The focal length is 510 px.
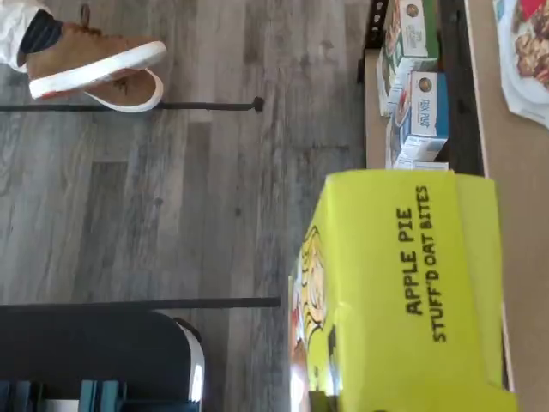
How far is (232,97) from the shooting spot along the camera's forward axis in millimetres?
1220

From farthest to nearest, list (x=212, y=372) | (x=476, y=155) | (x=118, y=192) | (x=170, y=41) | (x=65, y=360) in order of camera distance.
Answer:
(x=170, y=41), (x=118, y=192), (x=212, y=372), (x=65, y=360), (x=476, y=155)

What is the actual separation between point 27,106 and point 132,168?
321 millimetres

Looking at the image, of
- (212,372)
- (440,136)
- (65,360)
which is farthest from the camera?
(212,372)

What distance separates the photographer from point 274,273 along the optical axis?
3.480 feet

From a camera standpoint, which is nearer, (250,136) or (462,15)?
(462,15)

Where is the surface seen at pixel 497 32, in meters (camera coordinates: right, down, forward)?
(0.155, -0.131, 0.373)

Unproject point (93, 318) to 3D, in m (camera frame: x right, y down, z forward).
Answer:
(-0.251, 0.138, 0.696)

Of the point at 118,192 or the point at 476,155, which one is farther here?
the point at 118,192

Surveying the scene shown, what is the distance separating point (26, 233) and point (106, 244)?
180 mm

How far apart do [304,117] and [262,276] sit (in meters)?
0.388

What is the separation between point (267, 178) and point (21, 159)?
1.843ft

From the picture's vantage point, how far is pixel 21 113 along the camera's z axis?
1229mm

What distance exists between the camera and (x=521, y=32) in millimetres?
329

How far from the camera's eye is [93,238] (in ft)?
3.629

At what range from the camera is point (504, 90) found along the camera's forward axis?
0.352 metres

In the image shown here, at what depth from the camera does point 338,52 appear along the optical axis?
1.254m

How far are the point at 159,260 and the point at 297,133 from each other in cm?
41.6

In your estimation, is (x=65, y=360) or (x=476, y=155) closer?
(x=476, y=155)

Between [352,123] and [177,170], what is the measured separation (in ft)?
1.348

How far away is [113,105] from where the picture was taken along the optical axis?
1.182 m

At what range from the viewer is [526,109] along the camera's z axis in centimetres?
34.1

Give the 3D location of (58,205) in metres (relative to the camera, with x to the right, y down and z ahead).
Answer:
(-0.488, -0.021, 1.137)
